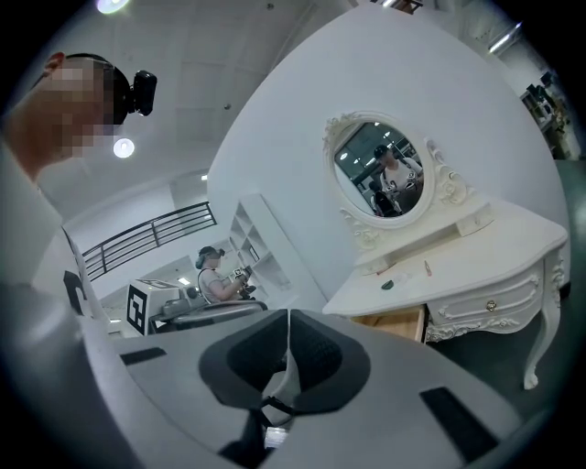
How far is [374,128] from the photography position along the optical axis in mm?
540

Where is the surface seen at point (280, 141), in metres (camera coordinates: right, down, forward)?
(-0.079, -0.846, 1.017)

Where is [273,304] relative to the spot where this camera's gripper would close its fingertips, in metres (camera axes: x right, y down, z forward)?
(-0.174, 0.635, 1.316)

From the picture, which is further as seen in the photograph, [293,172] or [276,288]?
[276,288]

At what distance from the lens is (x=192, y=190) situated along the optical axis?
3.410m

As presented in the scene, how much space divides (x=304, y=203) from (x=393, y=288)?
34.07 inches

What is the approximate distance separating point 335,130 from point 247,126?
3.745ft

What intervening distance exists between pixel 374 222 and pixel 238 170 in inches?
69.54

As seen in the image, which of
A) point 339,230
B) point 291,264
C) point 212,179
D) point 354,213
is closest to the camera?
point 354,213

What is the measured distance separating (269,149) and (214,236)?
2769 millimetres

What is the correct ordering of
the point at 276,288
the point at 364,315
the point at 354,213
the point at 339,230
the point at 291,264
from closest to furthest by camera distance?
1. the point at 364,315
2. the point at 354,213
3. the point at 339,230
4. the point at 291,264
5. the point at 276,288

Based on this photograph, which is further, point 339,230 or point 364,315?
point 339,230

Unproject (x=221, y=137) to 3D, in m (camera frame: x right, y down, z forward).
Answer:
(-2.028, -3.056, 3.260)

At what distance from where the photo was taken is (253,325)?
7.9cm

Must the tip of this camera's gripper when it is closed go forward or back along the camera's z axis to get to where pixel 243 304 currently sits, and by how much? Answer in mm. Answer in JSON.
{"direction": "forward", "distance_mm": 37}

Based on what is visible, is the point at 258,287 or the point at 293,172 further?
the point at 258,287

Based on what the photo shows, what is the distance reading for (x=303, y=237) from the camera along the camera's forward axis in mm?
1261

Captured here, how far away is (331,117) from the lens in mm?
630

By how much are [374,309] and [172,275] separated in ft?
13.037

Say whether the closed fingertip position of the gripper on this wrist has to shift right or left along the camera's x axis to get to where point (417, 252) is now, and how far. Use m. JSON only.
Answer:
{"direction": "right", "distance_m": 0.646}

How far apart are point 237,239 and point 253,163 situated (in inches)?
39.48

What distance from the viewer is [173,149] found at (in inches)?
102.90

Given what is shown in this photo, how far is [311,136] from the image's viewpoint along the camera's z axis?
2.655 ft

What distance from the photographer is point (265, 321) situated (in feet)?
0.283

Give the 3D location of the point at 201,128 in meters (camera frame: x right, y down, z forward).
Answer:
(-2.422, -3.105, 2.784)

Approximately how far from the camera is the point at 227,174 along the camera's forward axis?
198.6cm

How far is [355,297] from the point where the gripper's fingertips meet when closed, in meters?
0.630
